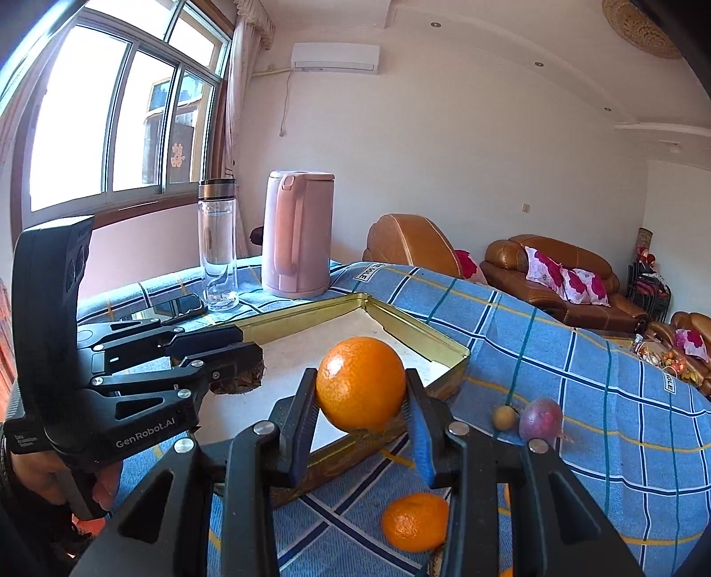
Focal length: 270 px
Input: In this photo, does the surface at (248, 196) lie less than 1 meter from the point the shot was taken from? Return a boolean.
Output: False
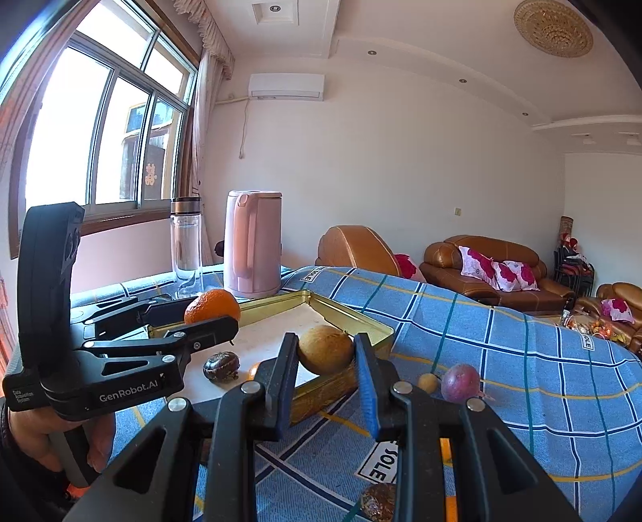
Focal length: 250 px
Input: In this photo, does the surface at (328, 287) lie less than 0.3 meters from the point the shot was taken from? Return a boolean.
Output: False
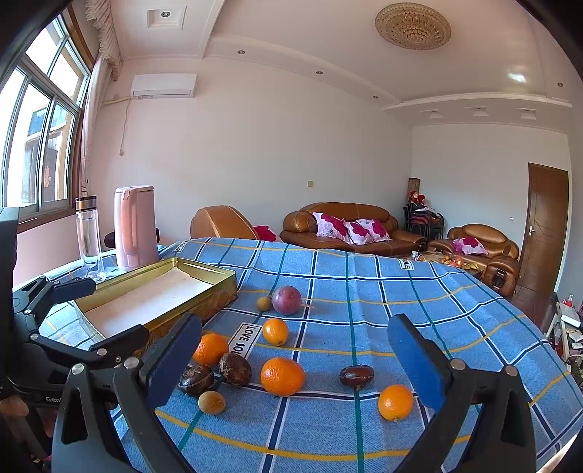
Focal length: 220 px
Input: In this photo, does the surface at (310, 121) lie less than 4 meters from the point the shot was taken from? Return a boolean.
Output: True
